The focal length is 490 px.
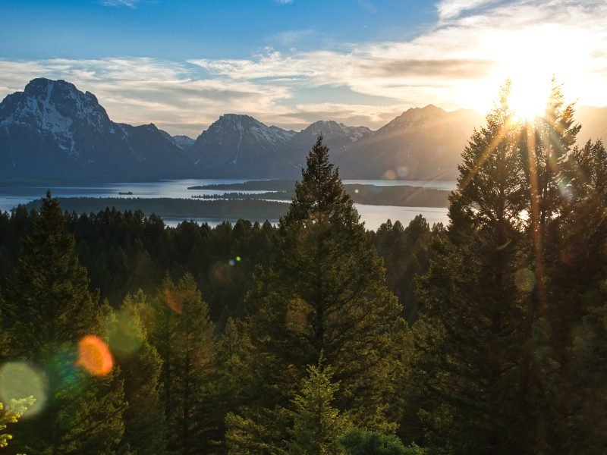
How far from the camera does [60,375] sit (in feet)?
64.1

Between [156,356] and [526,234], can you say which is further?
[156,356]

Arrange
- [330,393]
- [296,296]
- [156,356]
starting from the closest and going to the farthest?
[330,393], [296,296], [156,356]

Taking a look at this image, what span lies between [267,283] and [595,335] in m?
10.9

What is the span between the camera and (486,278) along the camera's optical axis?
16094 millimetres

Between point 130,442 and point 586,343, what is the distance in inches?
800

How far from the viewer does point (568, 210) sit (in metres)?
17.0

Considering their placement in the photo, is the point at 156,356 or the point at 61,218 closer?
the point at 61,218

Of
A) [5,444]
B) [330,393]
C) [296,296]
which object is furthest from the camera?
[296,296]

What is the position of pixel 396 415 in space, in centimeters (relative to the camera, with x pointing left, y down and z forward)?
(-481, 977, 2559)

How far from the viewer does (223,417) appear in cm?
2906

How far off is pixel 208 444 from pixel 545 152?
24.0 metres

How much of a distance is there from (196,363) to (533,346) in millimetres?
18869

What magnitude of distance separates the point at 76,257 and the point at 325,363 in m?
11.4

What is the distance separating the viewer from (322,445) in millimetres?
13609

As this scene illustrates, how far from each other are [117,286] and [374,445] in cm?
7491

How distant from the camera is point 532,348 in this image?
15.0m

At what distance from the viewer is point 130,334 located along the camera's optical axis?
23.9m

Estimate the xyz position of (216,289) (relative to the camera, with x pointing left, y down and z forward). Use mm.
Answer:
(14032, 9988, 79812)

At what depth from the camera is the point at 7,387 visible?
19.5 meters

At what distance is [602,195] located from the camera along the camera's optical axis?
18375 millimetres

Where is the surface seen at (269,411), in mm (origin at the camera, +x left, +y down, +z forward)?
(1144, 6237, 16750)
